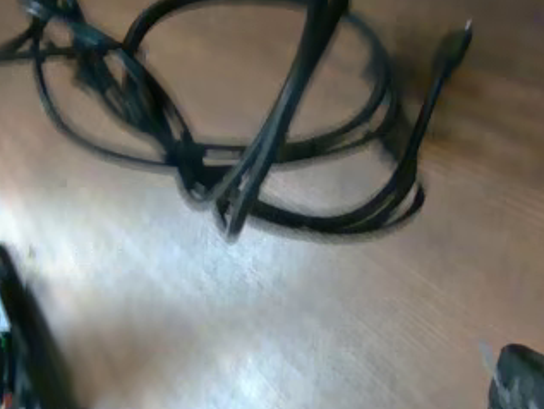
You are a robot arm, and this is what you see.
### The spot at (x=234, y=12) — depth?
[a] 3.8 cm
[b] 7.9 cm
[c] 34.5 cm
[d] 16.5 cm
c

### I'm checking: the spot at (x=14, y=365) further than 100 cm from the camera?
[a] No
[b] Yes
a

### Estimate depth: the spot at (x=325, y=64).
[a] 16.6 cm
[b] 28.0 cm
b

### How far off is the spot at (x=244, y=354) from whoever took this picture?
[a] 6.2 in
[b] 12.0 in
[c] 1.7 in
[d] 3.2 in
b

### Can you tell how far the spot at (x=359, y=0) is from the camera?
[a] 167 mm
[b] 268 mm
b

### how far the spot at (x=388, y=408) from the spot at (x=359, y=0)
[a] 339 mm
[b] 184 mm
b

